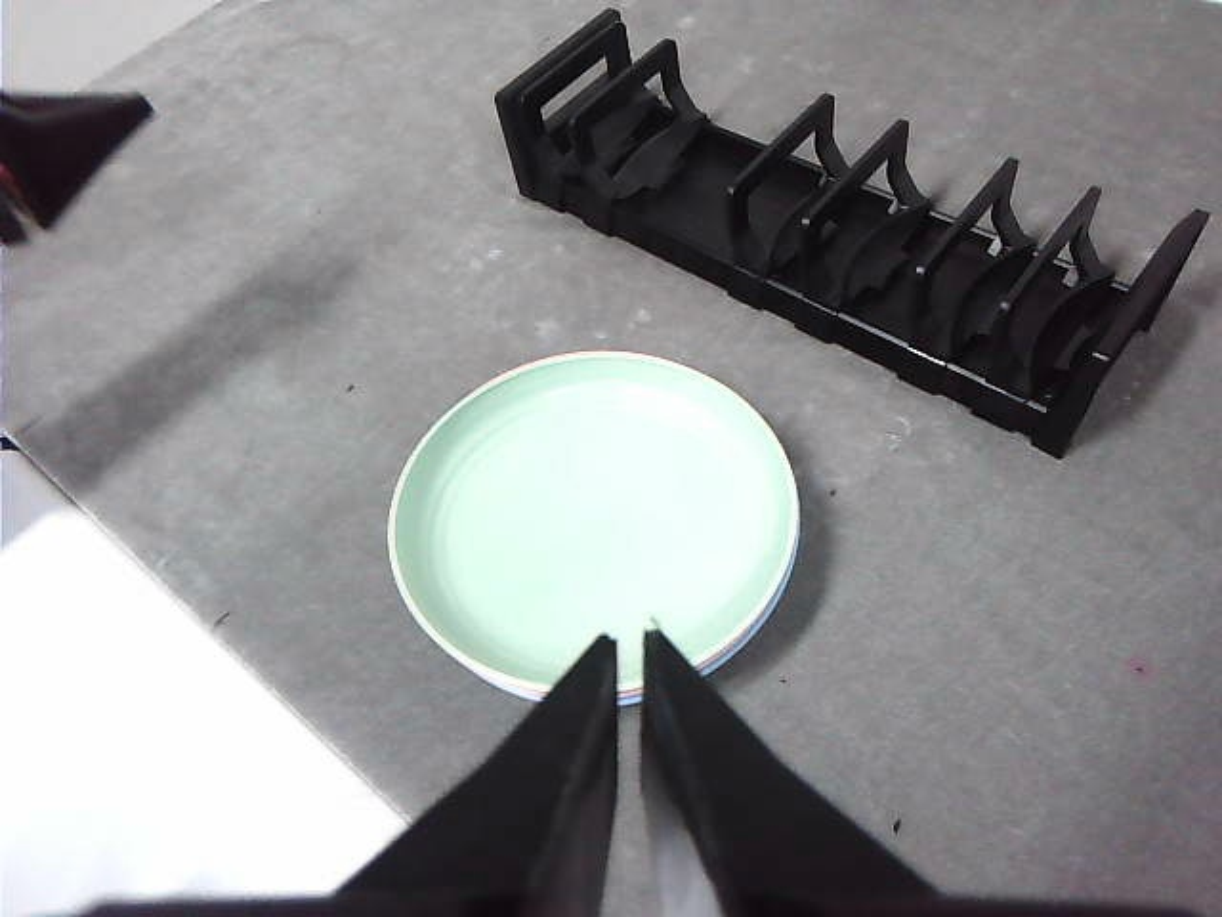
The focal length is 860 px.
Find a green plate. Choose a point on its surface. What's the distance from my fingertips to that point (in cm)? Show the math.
Where the fingertips would meet: at (633, 662), depth ≈ 12.3 cm
Green plate: at (596, 495), depth ≈ 46.2 cm
Ahead = object depth - fingertip depth = 46.2 - 12.3 = 33.9 cm
Right of the fingertips ≈ -1.7 cm
Down from the fingertips ≈ -0.8 cm
Distance = √(ahead² + right² + down²) = √(33.9² + (-1.7)² + (-0.8)²) = 34.0 cm
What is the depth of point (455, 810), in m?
0.078
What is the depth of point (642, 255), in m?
0.575
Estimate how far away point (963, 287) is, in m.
0.493
